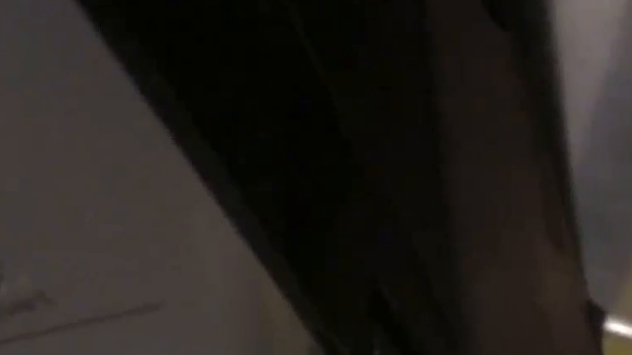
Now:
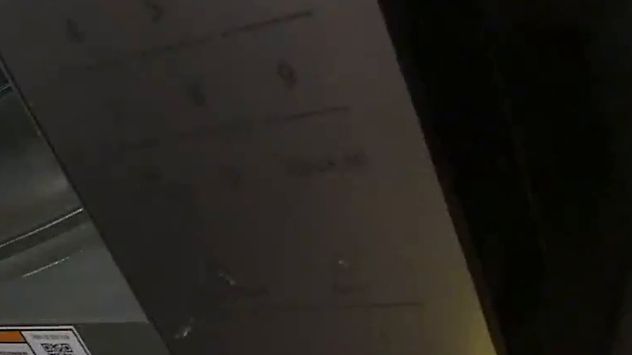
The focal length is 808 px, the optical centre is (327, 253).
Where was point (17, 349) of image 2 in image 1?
out of view
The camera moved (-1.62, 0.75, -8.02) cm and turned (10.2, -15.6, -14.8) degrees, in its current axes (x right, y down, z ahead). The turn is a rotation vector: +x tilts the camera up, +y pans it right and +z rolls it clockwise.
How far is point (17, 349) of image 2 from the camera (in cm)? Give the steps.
Same point in image 1: out of view, so can't triangulate
Depth: about 30.9 cm
